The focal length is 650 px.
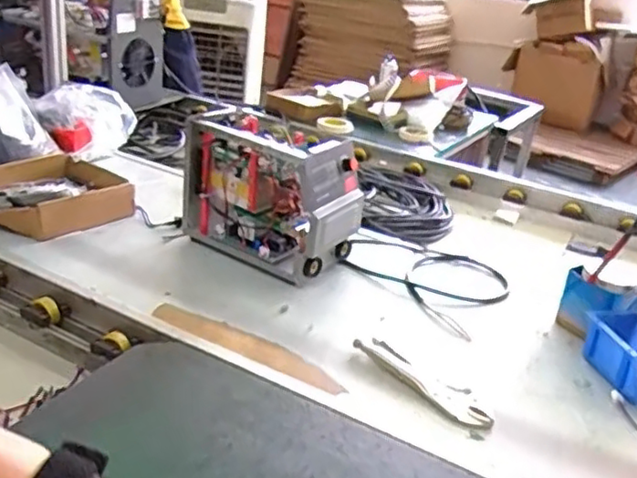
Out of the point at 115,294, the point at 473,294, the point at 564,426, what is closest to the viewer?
the point at 564,426

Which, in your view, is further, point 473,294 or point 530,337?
point 473,294

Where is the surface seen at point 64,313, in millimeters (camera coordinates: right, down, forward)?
(-399, 117, 1011)

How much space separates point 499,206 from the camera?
176.6 cm

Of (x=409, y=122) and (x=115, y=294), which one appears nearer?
(x=115, y=294)

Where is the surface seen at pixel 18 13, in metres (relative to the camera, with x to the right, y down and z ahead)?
(-1.013, -0.763, 2.180)

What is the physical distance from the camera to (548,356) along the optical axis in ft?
3.210

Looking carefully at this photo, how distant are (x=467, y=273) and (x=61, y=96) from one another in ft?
3.287

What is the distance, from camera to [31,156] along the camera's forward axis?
1.364m

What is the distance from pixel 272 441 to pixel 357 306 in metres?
0.343

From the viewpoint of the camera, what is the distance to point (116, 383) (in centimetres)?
80.7

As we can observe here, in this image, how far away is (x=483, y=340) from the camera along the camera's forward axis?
3.300ft

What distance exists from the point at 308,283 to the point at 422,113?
1274 millimetres

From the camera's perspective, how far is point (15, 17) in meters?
2.148

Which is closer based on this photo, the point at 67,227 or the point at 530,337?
the point at 530,337

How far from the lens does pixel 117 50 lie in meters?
2.025

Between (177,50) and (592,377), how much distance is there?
182.4 cm

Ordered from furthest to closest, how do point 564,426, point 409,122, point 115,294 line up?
point 409,122
point 115,294
point 564,426

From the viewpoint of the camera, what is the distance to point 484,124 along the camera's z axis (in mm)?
2377

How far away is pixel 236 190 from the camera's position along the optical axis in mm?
1150

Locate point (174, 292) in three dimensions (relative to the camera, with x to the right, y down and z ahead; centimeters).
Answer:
(-23.4, 8.7, 105.2)

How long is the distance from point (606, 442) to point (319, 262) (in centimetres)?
49.8

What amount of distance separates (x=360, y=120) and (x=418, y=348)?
4.405ft
